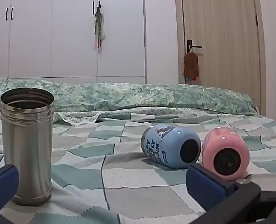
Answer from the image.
### Need to know the nearer one: the blue cup located at (170,146) or the steel tumbler located at (27,144).
steel tumbler

### Find the depth of pixel (173,105). Use centimetres.
114.8

### I need to know: is the pink cup located at (226,154) over 20 centimetres from the camera?
yes

